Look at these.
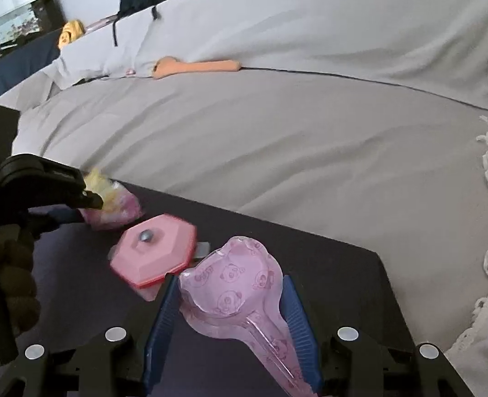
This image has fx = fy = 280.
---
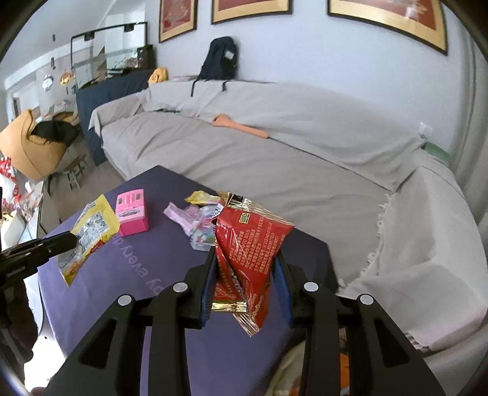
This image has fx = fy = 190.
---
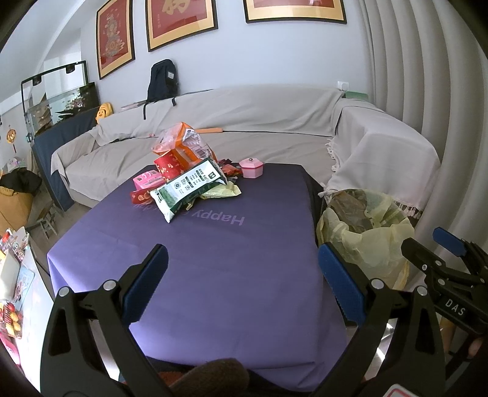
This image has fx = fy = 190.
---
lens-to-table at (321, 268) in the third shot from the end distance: 197 mm
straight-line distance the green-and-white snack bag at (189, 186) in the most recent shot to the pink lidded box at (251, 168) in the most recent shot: 182 mm
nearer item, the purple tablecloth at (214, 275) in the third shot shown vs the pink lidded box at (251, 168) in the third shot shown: The purple tablecloth
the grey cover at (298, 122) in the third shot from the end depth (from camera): 430 mm
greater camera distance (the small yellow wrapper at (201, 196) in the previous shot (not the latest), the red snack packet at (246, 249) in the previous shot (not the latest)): The small yellow wrapper
